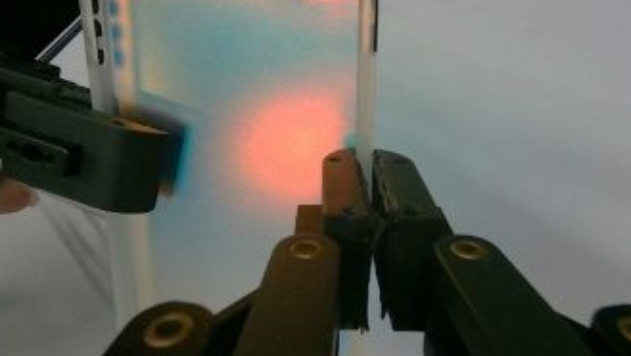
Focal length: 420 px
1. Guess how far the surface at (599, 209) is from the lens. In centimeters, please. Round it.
roughly 18 cm
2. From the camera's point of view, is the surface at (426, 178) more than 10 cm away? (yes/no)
yes
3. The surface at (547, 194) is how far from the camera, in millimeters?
roughly 192 mm
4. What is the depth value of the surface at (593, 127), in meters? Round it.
roughly 0.20 m
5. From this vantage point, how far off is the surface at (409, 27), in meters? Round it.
roughly 0.26 m
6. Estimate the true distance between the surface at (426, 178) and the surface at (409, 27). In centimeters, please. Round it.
roughly 11 cm
